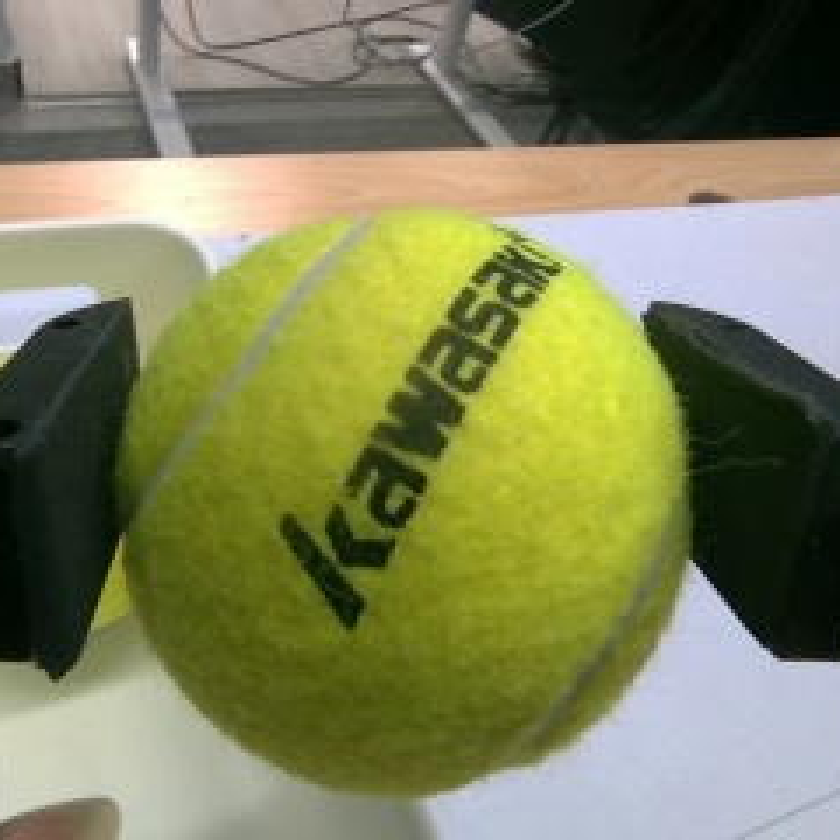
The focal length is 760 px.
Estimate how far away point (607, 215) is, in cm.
45.2
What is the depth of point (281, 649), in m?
0.078
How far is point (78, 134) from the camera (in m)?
1.634
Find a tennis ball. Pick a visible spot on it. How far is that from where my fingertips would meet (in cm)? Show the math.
Where the fingertips would meet: at (372, 387), depth ≈ 10.8 cm
Tennis ball: at (404, 446), depth ≈ 7.5 cm
Forward = object depth - fingertip depth = 7.5 - 10.8 = -3.3 cm
Right of the fingertips ≈ 0.2 cm
Down from the fingertips ≈ 0.7 cm
Total distance = √(forward² + right² + down²) = √((-3.3)² + 0.2² + 0.7²) = 3.4 cm
